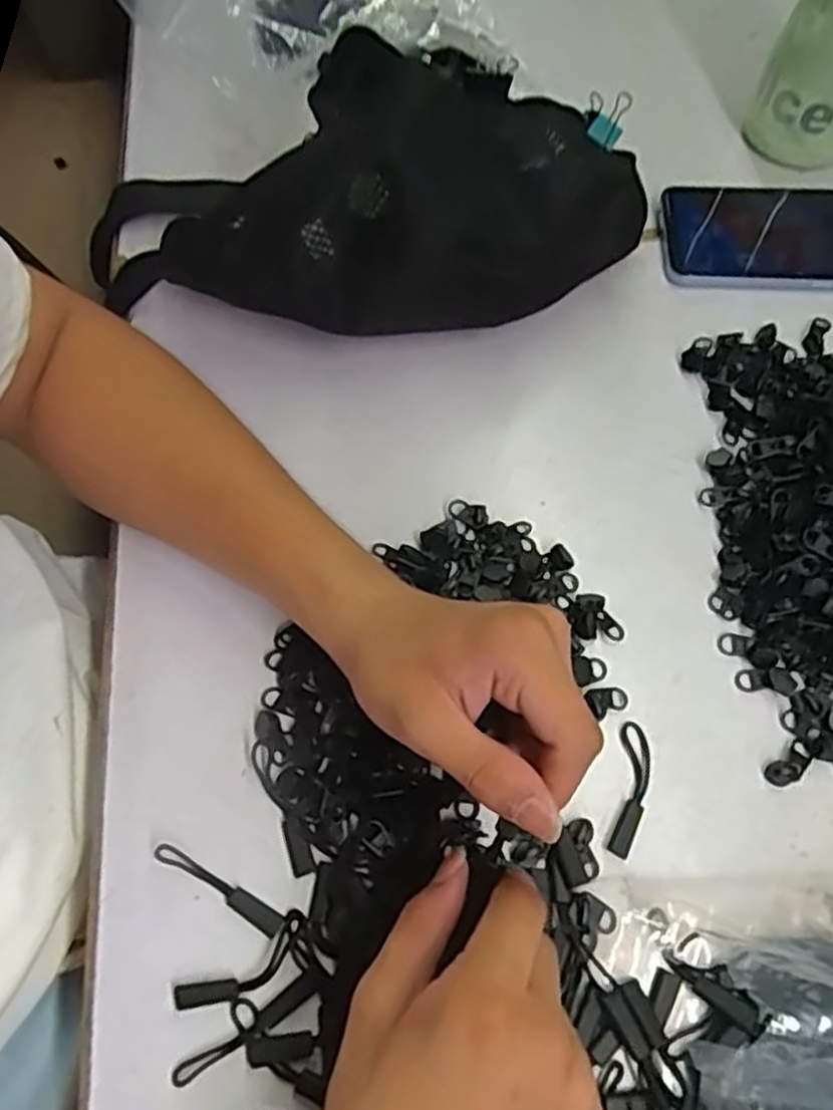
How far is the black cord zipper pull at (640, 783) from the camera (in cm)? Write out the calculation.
Endpoints: (638, 724), (622, 860)
Actual size ~ 6.0 cm
Size in pixels = sqrt((638 - 622)**2 + (860 - 724)**2) = 137 px
Focal length ~ 760 px
Depth = focal length * actual size / size in pixels = 760 * 6.0 / 137 = 33.3 cm
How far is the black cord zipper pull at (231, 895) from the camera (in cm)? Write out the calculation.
Endpoints: (159, 845), (280, 930)
Actual size ~ 6.1 cm
Size in pixels = sqrt((280 - 159)**2 + (930 - 845)**2) = 148 px
Depth = focal length * actual size / size in pixels = 760 * 6.1 / 148 = 31.3 cm
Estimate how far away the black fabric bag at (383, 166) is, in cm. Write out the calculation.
Endpoints: (114, 187), (641, 237)
Actual size ~ 28.0 cm
Size in pixels = sqrt((641 - 114)**2 + (237 - 187)**2) = 529 px
Depth = focal length * actual size / size in pixels = 760 * 28.0 / 529 = 40.2 cm
